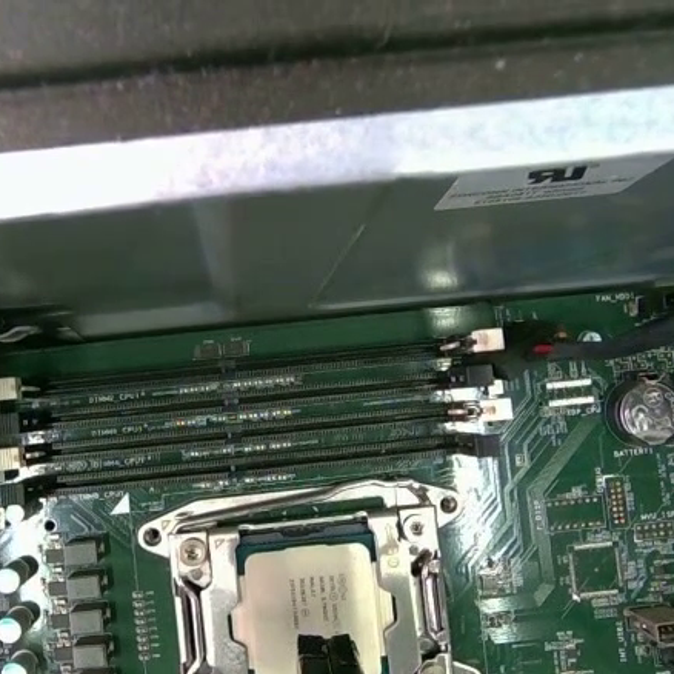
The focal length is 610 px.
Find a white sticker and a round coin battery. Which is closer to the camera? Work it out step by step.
White sticker: at (559, 180), depth ~ 8.9 cm
Round coin battery: at (647, 408), depth ~ 19.1 cm
Compare the depths: 8.9 < 19.1
Closer to the camera: white sticker
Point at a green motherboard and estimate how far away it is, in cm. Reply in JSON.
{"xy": [596, 508], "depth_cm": 19.5}
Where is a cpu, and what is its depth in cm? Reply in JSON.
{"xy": [311, 602], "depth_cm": 18.4}
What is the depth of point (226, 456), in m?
0.192
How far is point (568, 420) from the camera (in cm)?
19.6
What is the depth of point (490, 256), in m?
0.138
